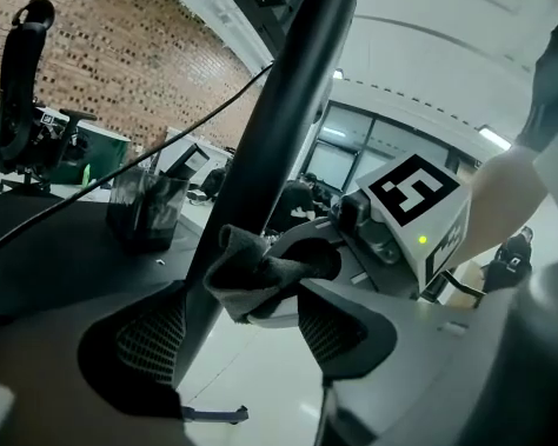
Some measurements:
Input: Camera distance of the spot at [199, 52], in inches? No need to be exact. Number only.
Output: 66
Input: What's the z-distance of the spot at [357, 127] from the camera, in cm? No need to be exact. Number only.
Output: 321
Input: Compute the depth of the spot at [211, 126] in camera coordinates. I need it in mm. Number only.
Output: 2613
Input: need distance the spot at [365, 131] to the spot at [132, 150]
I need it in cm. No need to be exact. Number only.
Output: 404
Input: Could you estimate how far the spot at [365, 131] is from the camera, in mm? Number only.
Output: 3171
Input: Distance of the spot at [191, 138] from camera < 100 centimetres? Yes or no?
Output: no
